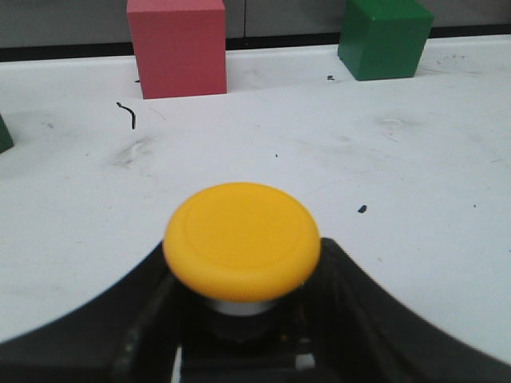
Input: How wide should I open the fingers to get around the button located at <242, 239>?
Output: 3.7cm.
